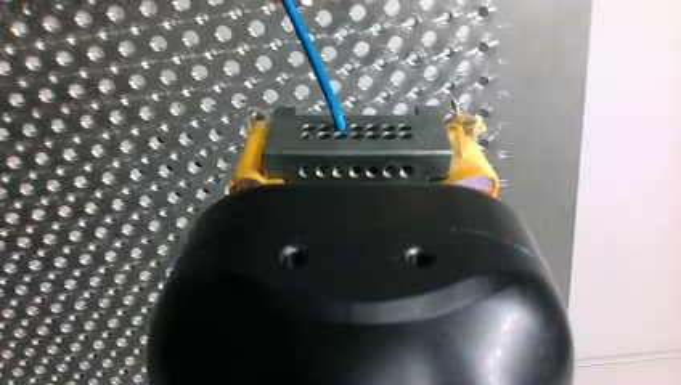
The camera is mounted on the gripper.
The depth of point <660, 236> exceeds that of point <428, 92> by 33.1in.
From point <590, 244> to point <313, 111> it is 41.8in.
As for point <150, 68> and point <659, 305>, the farther away is point <659, 305>.
From the viewpoint of this photo, point <313, 111> is 12.1in away.
Seen from the camera, point <61, 332> lies at a depth of 15.4in.
The distance from the camera to point <590, 244> is 45.5in.
Point <659, 305> and point <61, 332> are 52.0in apart.
